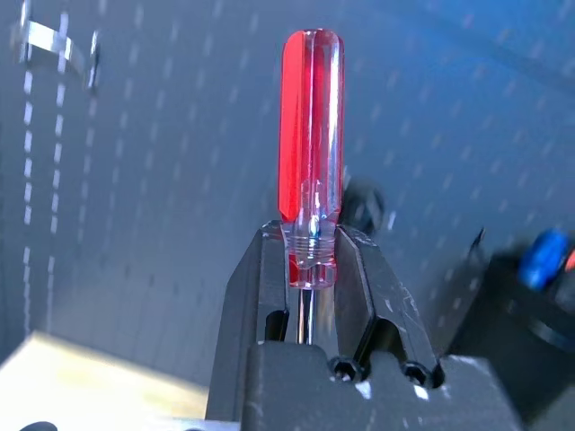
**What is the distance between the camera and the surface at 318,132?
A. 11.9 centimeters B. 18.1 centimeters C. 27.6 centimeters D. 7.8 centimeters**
A.

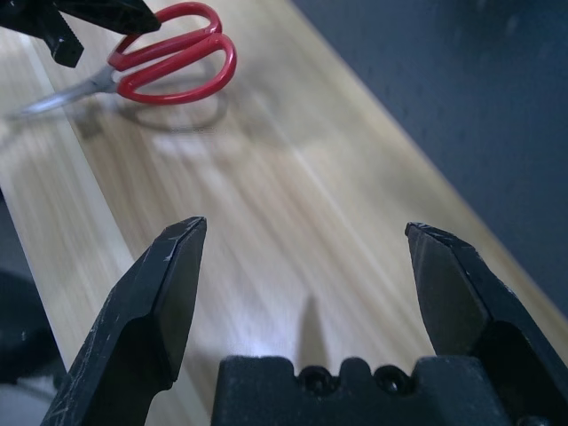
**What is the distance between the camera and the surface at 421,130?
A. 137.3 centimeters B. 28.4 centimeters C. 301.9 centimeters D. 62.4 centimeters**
B.

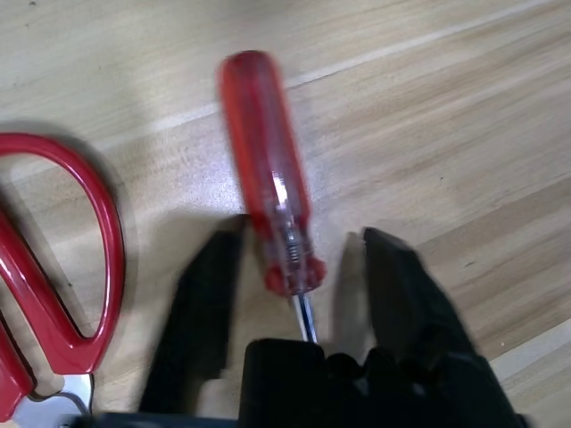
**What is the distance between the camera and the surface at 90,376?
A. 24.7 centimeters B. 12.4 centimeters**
B.

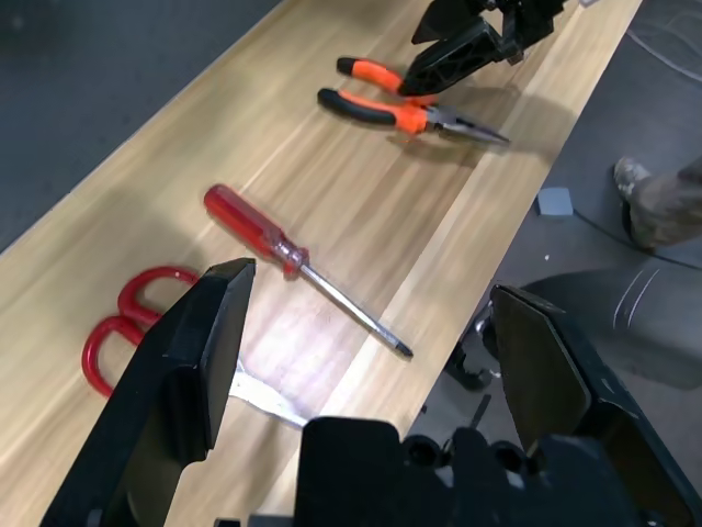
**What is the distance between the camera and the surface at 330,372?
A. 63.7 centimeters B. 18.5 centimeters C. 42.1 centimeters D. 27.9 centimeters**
D.

